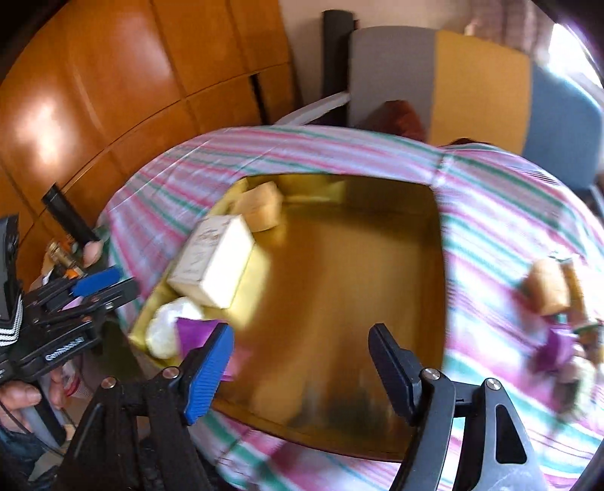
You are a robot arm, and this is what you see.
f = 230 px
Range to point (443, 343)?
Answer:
around 13.9cm
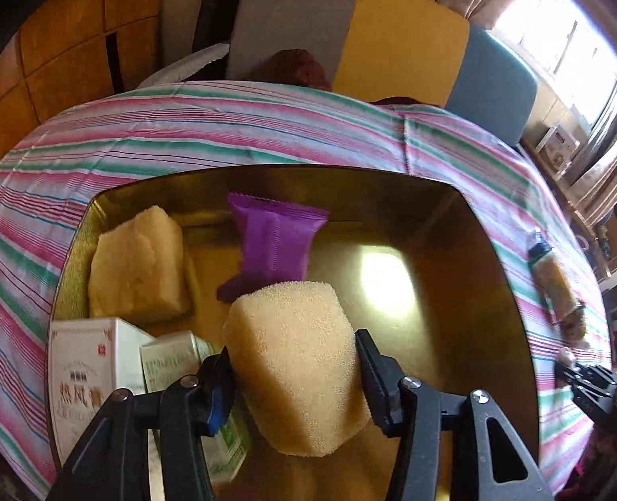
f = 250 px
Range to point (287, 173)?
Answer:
around 14.8cm
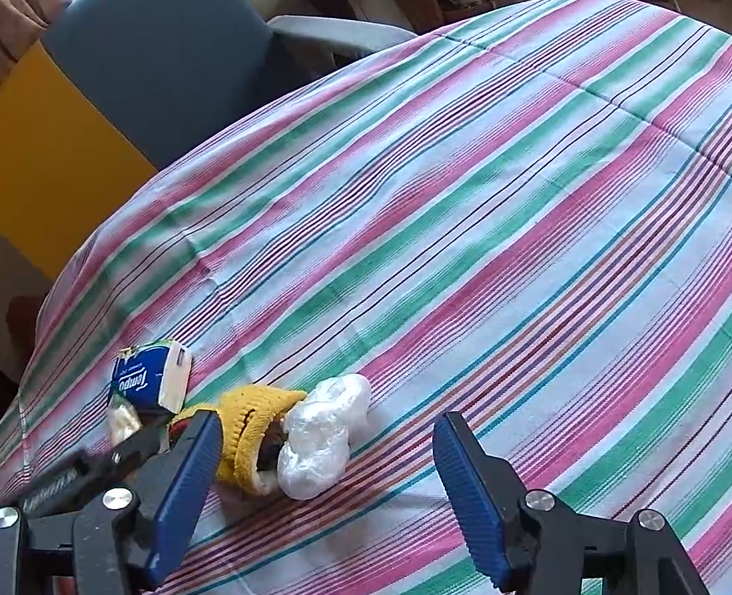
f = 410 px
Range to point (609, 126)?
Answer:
around 23.2cm
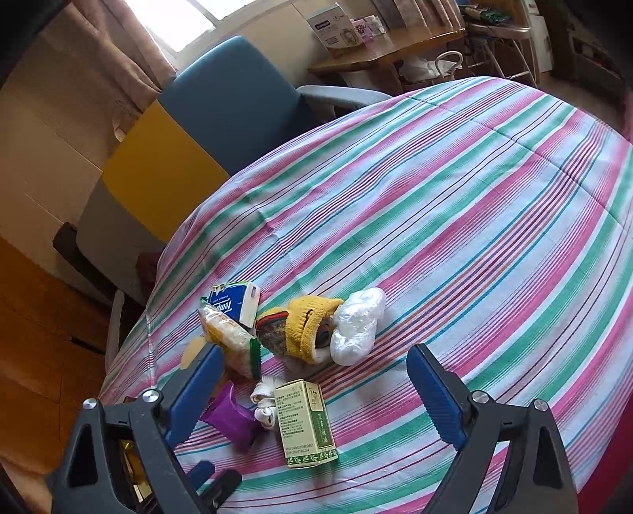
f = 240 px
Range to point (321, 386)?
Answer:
around 19.9cm
